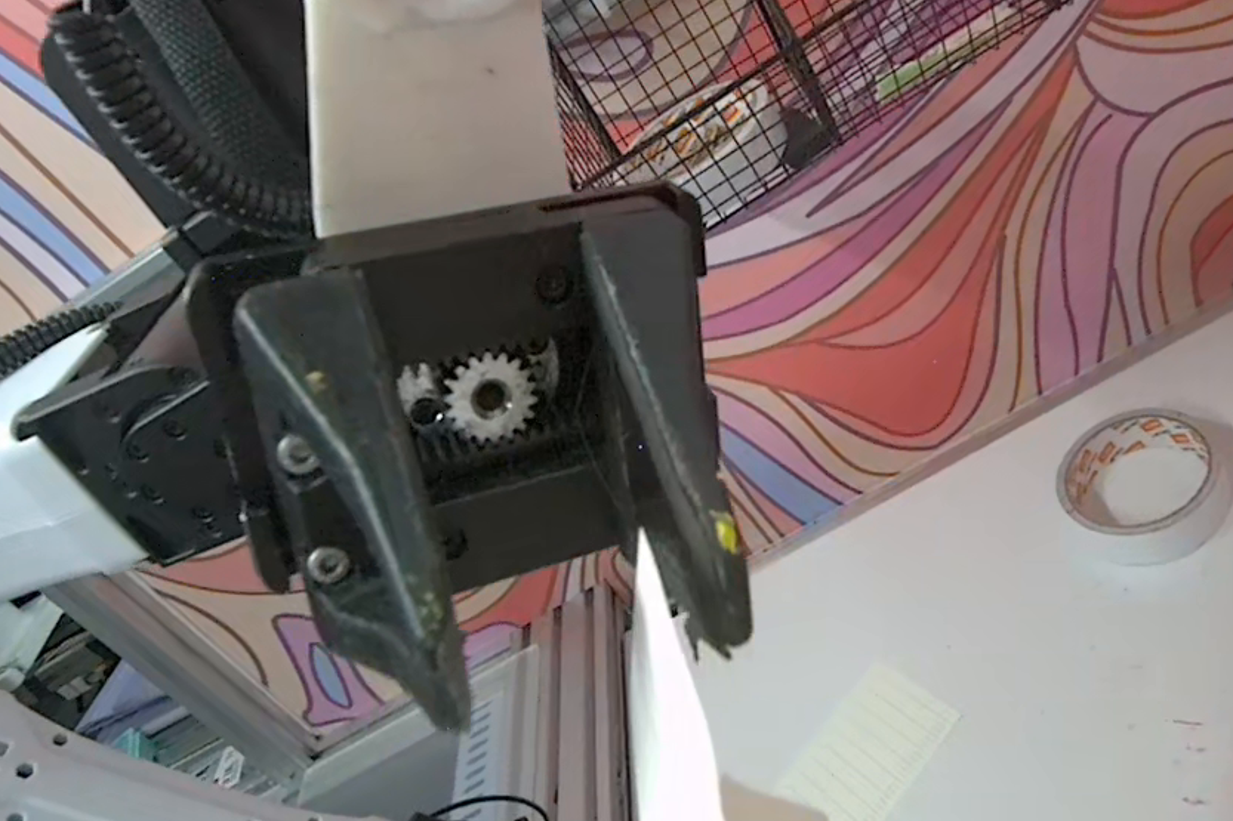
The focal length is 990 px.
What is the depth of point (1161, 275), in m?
0.719
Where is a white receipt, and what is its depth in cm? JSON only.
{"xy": [882, 737], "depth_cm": 56.3}
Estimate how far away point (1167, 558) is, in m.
0.551
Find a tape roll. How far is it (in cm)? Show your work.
Location: (1139, 478)
Endpoints: (1074, 524), (1214, 454)
Span in pixels = sqrt((1214 - 1074)**2 + (524 - 454)**2) = 157 px
Actual span ~ 8.9 cm
Distance = focal length * actual span / span in pixels = 990 * 8.9 / 157 = 56.1 cm
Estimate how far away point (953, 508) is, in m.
0.661
